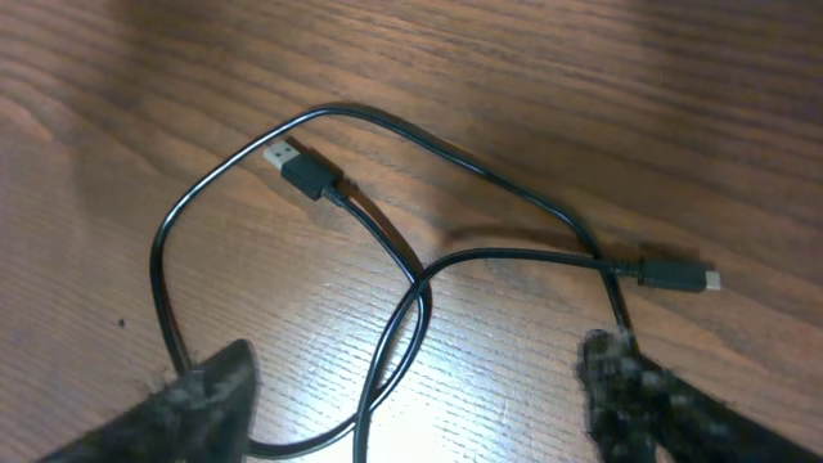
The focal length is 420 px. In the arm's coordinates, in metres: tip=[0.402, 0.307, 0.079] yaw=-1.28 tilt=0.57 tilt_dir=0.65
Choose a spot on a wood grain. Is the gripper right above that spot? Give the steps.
Wood grain: at (638, 103)
Going straight down, the gripper lands at: (451, 332)
Offset right in the picture ≈ 0.074 m
Offset up in the picture ≈ 0.091 m
Picture right, in the arm's axes = (cos(yaw), sin(yaw)) = (cos(-1.28), sin(-1.28)) = (0.287, -0.958)
Picture up, in the arm's axes = (-sin(yaw), cos(yaw)) = (0.958, 0.287)
Move = offset right * picture right + offset up * picture up = 0.074 * (0.287, -0.958) + 0.091 * (0.958, 0.287) = (0.108, -0.045) m
Goal = tip + move = (0.402, 0.307) + (0.108, -0.045) = (0.510, 0.262) m
Distance to move = sqrt(0.108^2 + (-0.045)^2) = 0.117 m
Lined up (within 0.02 m)? 0.117 >= 0.02, so no
